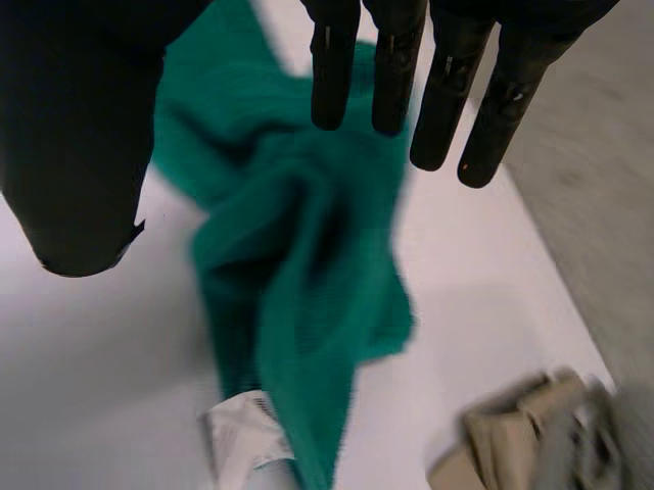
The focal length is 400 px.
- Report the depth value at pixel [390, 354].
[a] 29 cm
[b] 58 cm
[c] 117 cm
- [a]
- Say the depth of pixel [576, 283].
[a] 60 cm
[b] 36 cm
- [a]
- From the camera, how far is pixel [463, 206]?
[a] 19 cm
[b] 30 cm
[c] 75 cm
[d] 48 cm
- [d]
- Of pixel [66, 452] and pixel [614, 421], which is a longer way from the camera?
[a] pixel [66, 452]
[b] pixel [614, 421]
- [b]
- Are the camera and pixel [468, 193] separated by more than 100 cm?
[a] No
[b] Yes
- [a]
